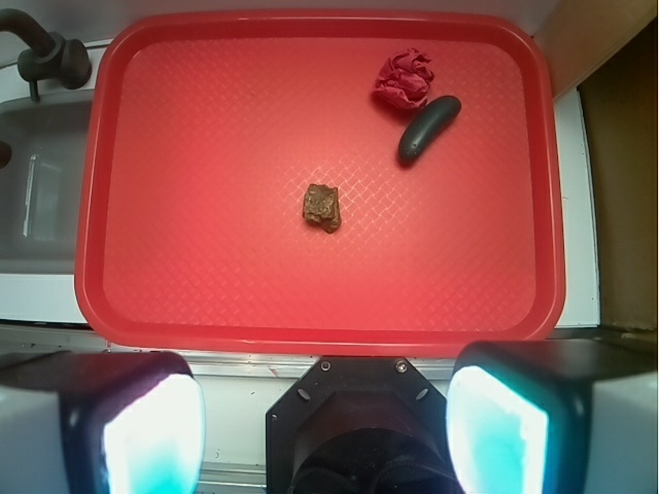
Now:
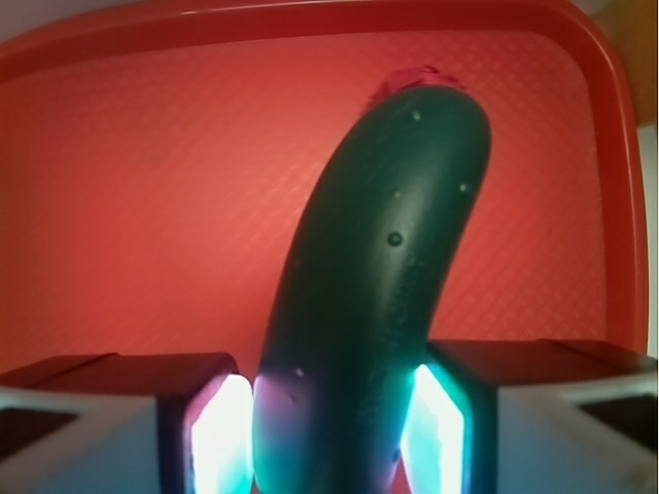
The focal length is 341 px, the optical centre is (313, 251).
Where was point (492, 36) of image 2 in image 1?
[460, 44]
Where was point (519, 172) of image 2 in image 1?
[471, 124]
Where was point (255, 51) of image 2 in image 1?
[315, 40]
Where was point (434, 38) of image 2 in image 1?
[422, 42]
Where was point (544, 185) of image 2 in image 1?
[488, 134]
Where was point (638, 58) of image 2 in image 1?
[550, 53]
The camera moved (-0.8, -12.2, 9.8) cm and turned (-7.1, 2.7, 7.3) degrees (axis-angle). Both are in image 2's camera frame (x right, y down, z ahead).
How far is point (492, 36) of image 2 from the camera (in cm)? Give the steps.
In image 1: (460, 44)
Lens distortion: too large to triangulate
Depth by eye ~ 18.5 cm
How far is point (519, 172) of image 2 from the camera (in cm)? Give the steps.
In image 1: (471, 124)
Lens distortion: too large to triangulate
Depth by eye ~ 19.0 cm
